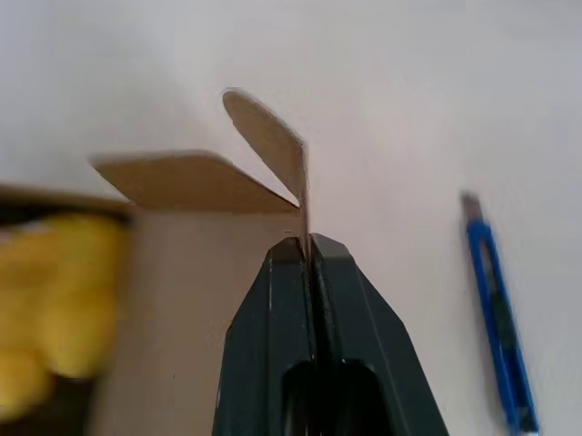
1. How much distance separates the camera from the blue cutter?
Depth: 18.5 cm.
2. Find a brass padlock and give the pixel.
This photo doesn't show any brass padlock.
